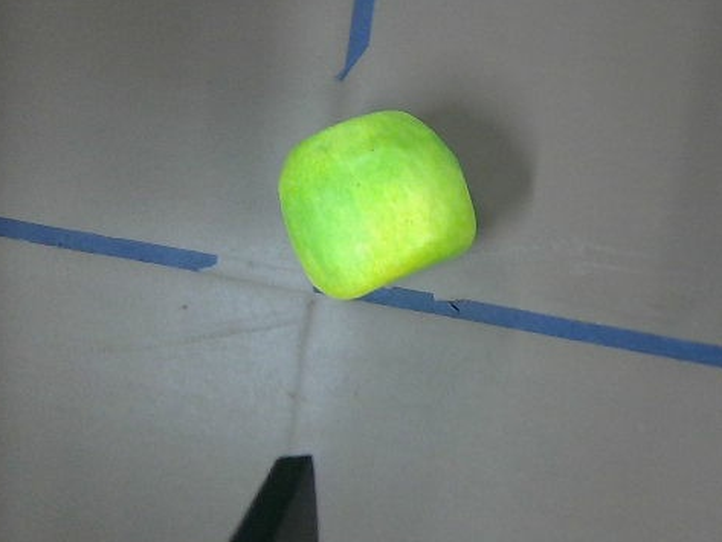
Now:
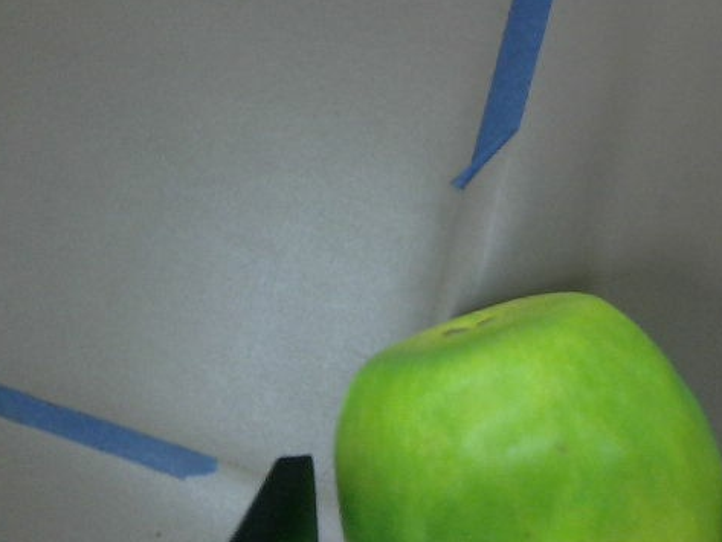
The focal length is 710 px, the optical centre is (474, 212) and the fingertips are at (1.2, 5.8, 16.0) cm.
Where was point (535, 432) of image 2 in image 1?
[362, 147]
